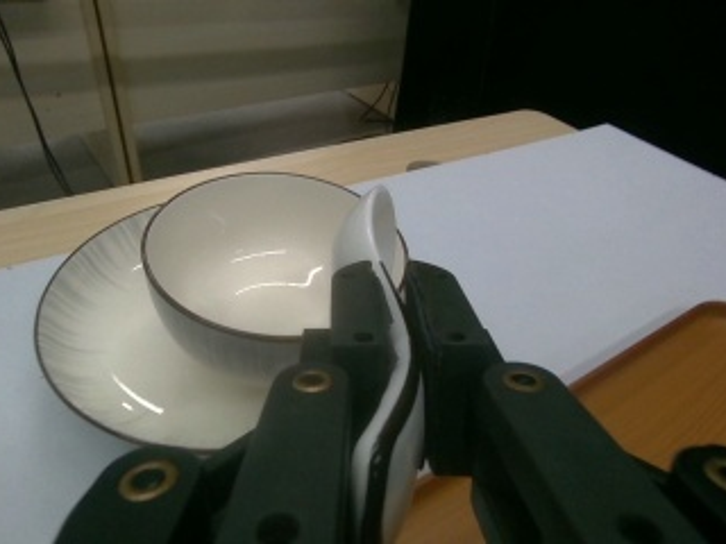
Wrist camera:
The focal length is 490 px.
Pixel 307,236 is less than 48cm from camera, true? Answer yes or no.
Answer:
yes
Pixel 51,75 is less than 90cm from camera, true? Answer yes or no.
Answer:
no
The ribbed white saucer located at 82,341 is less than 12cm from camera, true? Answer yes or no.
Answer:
no
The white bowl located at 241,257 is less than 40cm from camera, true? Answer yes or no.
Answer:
yes
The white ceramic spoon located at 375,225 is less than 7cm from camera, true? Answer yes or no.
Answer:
no
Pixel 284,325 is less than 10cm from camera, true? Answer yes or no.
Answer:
no
